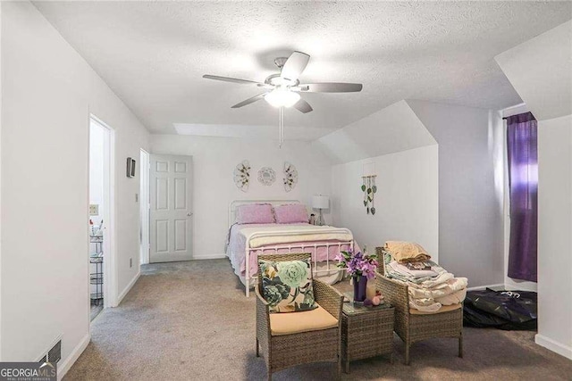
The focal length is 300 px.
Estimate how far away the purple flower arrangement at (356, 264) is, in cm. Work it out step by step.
Opposite edges: (335, 259), (376, 266)
Actual size ≈ 31.4 cm
Size in pixels = √((376 - 335)² + (266 - 259)²) = 42 px
Depth = focal length × actual size / size in pixels = 300 × 31.4 / 42 = 224.3 cm
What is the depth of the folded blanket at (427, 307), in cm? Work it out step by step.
Opposite edges: (409, 304), (441, 307)
Actual size ≈ 24.0 cm
Size in pixels = √((441 - 409)² + (307 - 304)²) = 32 px
Depth = focal length × actual size / size in pixels = 300 × 24.0 / 32 = 225.0 cm
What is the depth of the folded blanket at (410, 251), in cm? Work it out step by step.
Opposite edges: (386, 250), (428, 253)
Actual size ≈ 36.5 cm
Size in pixels = √((428 - 386)² + (253 - 250)²) = 42 px
Depth = focal length × actual size / size in pixels = 300 × 36.5 / 42 = 260.7 cm
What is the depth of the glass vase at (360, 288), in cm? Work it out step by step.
Opposite edges: (359, 274), (359, 302)
Actual size ≈ 20.8 cm
Size in pixels = 302 - 274 = 28 px
Depth = focal length × actual size / size in pixels = 300 × 20.8 / 28 = 222.9 cm
